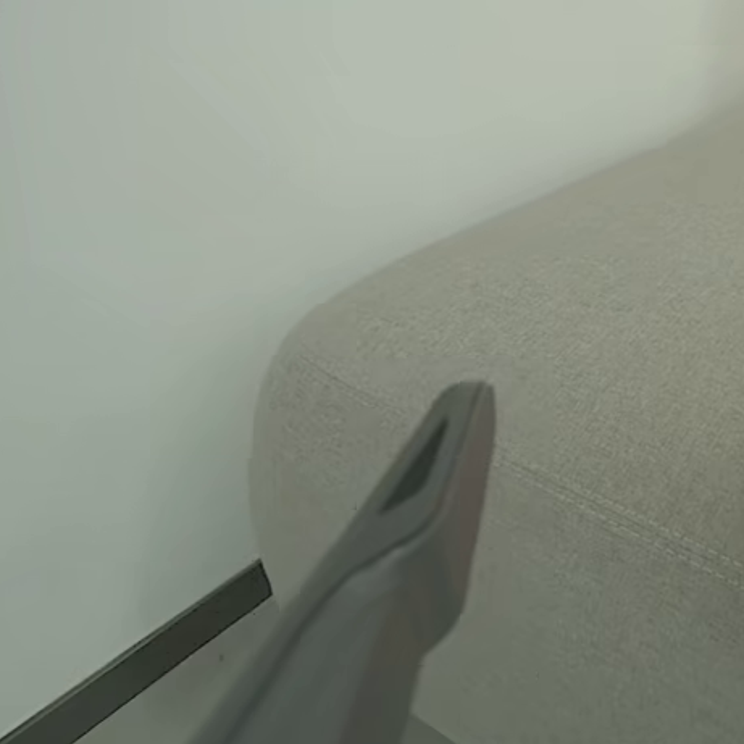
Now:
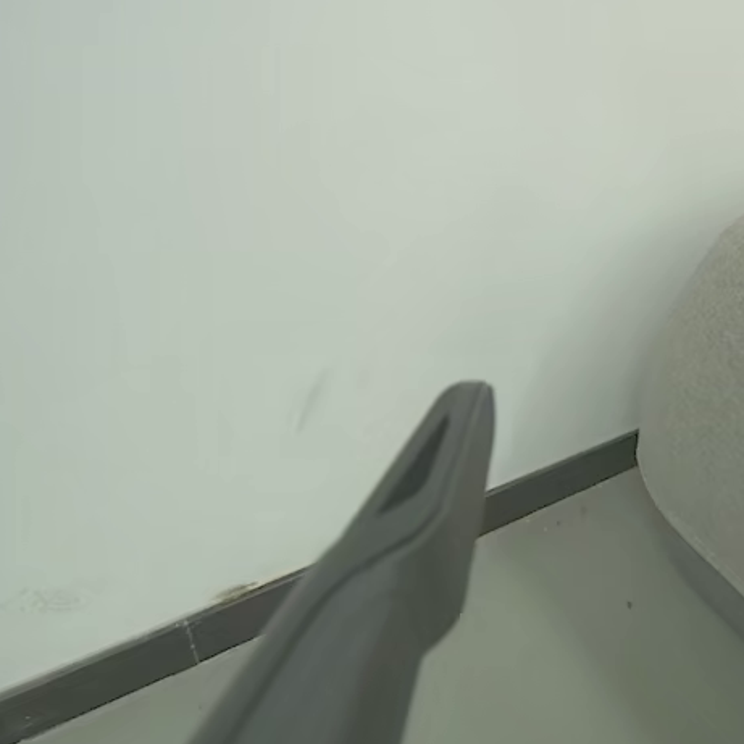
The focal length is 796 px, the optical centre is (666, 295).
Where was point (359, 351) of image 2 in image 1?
out of view
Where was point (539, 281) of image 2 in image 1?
[99, 435]
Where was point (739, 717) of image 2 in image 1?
out of view
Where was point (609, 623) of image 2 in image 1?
out of view
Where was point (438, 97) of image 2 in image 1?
out of view
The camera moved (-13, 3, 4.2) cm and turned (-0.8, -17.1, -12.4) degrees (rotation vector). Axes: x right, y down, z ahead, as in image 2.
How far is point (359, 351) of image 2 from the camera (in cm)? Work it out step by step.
Same point in image 1: out of view, so can't triangulate
Depth ≈ 49.6 cm
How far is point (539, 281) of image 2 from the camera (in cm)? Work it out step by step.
Same point in image 1: (99, 435)
Lens distortion: too large to triangulate
Depth ≈ 56.2 cm
